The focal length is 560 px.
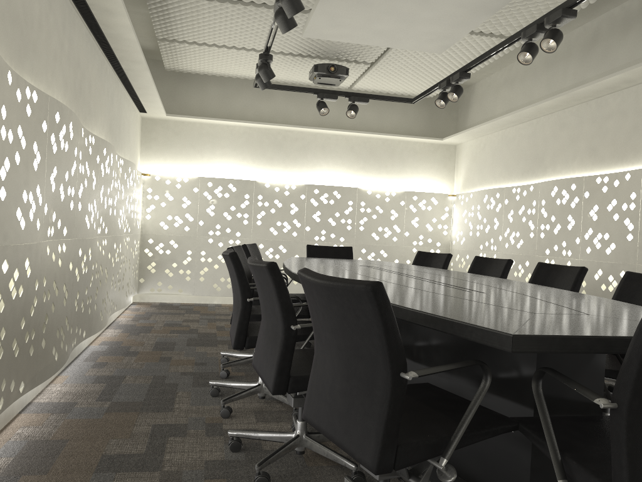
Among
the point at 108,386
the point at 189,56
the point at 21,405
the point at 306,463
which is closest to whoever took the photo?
the point at 306,463

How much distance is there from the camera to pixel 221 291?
6148 mm

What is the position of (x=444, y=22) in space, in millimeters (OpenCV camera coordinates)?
(737, -1303, 3326)

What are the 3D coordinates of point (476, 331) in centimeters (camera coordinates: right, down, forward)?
(37, 22, 134)

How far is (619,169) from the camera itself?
4074mm

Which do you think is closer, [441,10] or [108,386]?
[108,386]

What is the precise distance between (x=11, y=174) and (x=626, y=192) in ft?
12.4

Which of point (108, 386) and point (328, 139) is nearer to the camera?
point (108, 386)

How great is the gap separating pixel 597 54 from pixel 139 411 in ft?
13.7

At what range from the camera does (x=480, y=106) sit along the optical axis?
6250mm

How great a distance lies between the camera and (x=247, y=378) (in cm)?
321

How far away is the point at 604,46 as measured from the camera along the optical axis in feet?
14.1

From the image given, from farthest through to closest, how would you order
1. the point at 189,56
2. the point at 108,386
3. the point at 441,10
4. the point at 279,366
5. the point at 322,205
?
the point at 322,205
the point at 189,56
the point at 441,10
the point at 108,386
the point at 279,366

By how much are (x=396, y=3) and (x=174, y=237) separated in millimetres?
3788

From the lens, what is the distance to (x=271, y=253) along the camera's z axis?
6255mm

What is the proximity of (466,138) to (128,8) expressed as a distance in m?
3.75

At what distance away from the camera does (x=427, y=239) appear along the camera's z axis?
21.8ft

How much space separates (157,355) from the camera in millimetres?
3658

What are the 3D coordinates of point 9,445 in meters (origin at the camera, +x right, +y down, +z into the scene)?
(-1.17, 0.77, 2.09)

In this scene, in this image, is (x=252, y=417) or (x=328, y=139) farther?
(x=328, y=139)

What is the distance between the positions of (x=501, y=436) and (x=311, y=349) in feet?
2.79

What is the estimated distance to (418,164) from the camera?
6.73m

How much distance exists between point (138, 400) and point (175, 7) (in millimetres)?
2938
